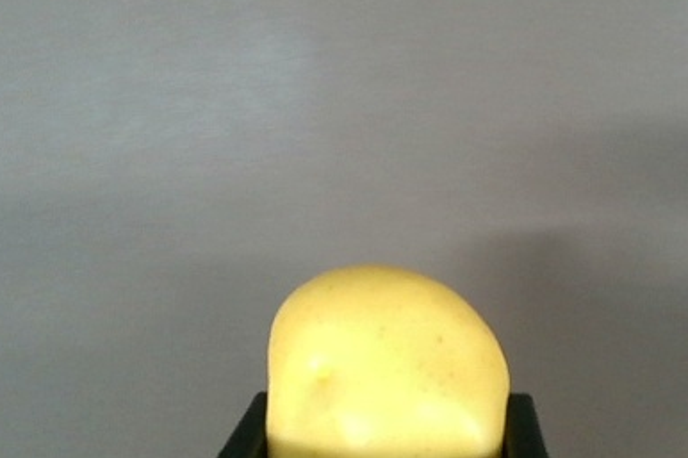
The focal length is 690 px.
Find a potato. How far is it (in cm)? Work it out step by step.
Location: (389, 382)
Endpoints: (268, 439), (500, 450)
Apparent size = √((500 − 268)² + (450 − 439)²) = 232 px
Actual size ≈ 4.6 cm
Depth = focal length × actual size ÷ apparent size = 690 × 4.6 ÷ 232 = 13.7 cm
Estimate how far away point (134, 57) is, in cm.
25.1
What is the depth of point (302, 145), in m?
0.250
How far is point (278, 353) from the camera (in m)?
0.141
